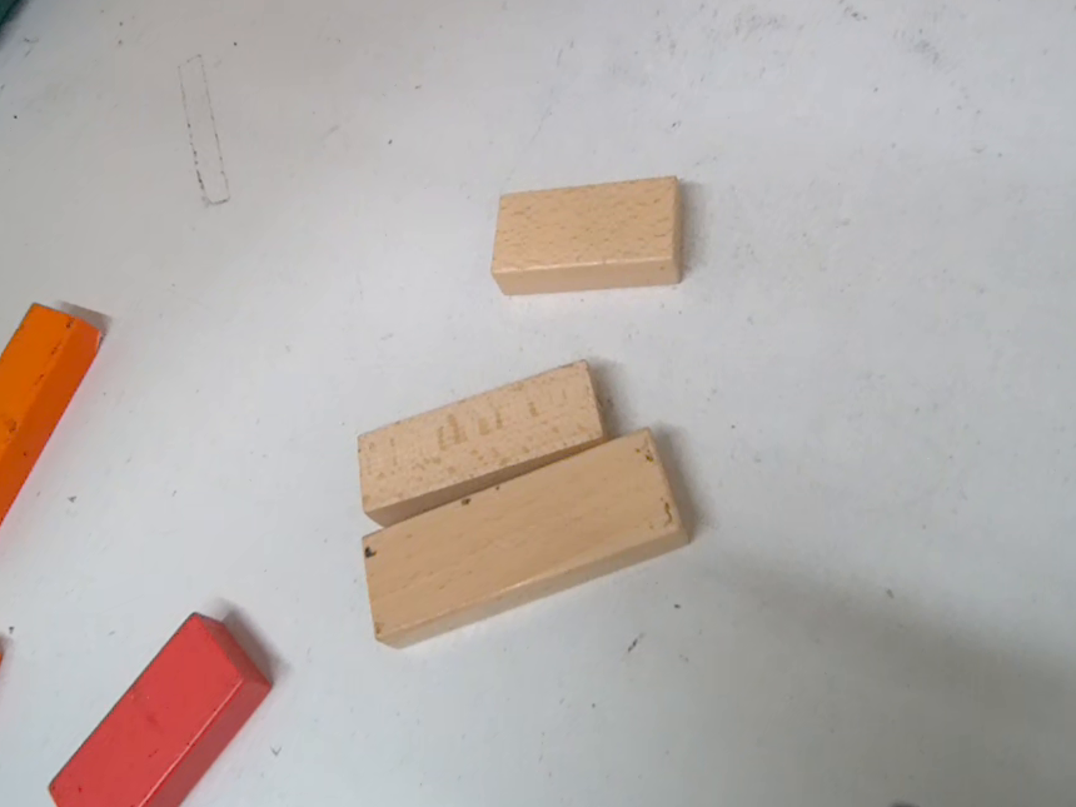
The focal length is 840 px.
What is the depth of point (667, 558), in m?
0.235
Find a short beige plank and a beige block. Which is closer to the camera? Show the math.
Short beige plank: at (592, 234), depth ≈ 27.1 cm
Beige block: at (574, 521), depth ≈ 23.3 cm
Compare the depths: 23.3 < 27.1
Answer: beige block
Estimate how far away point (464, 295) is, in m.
0.294
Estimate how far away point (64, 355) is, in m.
0.327
